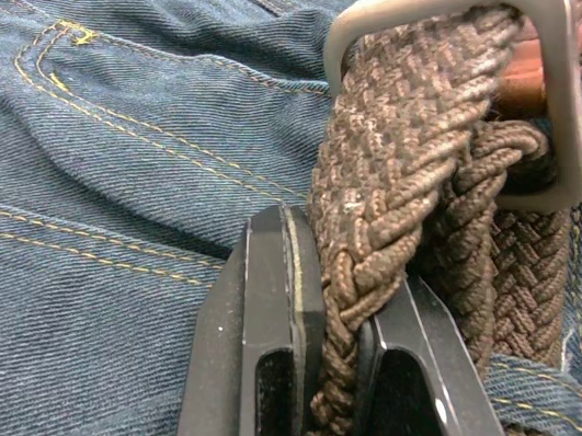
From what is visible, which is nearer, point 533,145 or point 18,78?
point 533,145

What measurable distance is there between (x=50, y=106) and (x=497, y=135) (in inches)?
3.97

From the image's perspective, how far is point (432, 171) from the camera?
60 millimetres

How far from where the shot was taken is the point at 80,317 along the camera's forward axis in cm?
8.4

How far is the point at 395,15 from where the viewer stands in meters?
0.071

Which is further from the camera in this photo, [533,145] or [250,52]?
[250,52]

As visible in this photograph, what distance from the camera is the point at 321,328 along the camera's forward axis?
60 millimetres

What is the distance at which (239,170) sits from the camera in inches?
4.09

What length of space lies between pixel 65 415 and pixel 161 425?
0.018 meters

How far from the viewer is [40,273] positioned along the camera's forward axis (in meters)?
0.088

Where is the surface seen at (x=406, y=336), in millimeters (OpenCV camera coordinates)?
(16, 16, 59)

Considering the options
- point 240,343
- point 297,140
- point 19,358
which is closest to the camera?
point 240,343

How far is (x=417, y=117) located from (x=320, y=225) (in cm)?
2.2

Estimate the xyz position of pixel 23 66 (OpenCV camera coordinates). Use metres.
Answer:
(-0.074, -0.042, 0.115)

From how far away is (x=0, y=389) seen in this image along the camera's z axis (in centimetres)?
7.5

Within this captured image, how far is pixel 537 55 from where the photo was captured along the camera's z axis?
66 millimetres

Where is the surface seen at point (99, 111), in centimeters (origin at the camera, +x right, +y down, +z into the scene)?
(-4.9, -2.7, 10.7)

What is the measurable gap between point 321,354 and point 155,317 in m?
0.040

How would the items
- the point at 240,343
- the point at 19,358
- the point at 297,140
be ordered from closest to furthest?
the point at 240,343, the point at 19,358, the point at 297,140

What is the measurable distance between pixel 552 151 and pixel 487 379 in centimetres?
4.2

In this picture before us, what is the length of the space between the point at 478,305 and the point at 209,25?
0.108 metres

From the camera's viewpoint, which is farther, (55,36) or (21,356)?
(55,36)

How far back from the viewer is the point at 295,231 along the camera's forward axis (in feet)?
0.235
